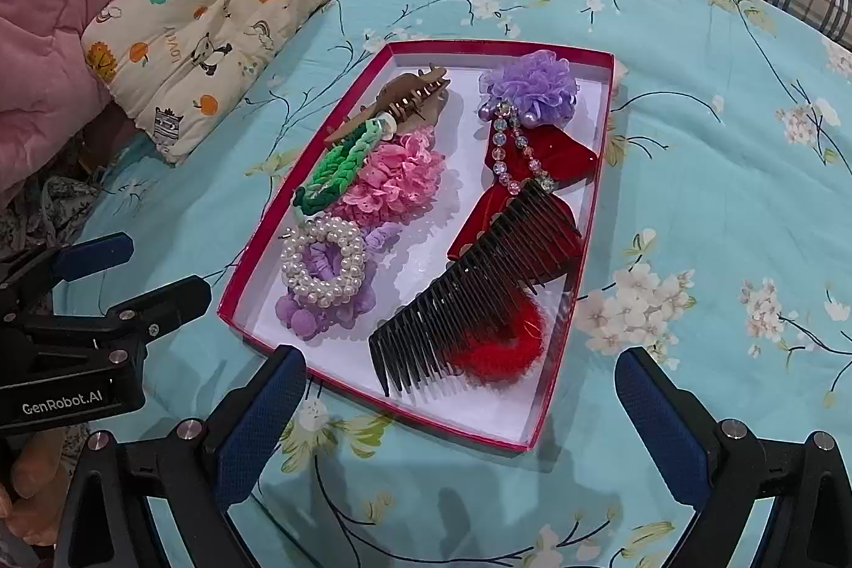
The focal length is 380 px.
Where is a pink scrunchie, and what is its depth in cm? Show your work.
Pixel: (397, 180)
Edges: (366, 159), (428, 204)
Size in the image = sqrt((428 - 366)^2 + (204 - 159)^2) = 77 px
Actual size: about 5.0 cm
Distance = focal length * actual size / size in the image = 380 * 5.0 / 77 = 24.7 cm
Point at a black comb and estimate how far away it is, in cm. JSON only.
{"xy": [530, 244], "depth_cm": 18.2}
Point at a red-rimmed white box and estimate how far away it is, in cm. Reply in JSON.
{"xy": [506, 416], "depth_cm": 17.9}
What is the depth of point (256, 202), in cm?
29.1
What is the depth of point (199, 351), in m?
0.228
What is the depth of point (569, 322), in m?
0.187
